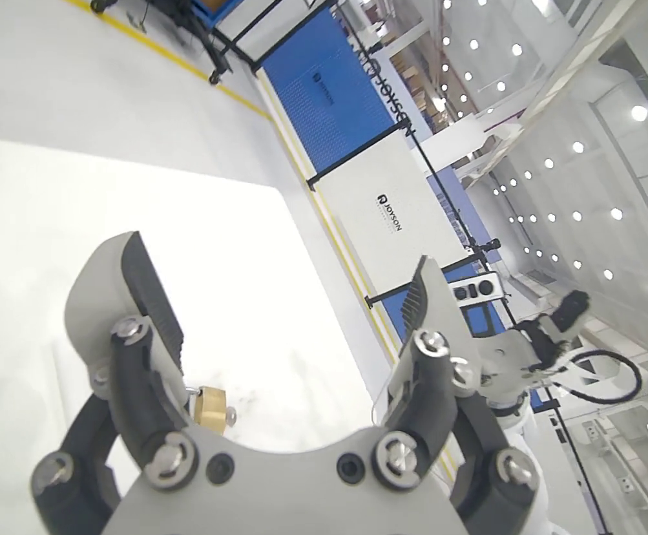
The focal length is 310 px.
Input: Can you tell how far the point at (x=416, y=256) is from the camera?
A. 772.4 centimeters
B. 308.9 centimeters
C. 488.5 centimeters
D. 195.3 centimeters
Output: B
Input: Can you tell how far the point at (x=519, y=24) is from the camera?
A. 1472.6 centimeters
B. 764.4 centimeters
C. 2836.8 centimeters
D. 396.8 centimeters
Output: D
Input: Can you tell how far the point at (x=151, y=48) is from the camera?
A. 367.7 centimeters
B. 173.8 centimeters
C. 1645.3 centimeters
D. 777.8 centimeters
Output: B
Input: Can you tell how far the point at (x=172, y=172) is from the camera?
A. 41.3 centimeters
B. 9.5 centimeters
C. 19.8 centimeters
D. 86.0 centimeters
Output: A
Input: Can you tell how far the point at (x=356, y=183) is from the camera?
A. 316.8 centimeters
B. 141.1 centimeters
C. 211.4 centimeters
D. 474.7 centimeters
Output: A
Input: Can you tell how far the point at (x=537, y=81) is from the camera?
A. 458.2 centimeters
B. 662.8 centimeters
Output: A
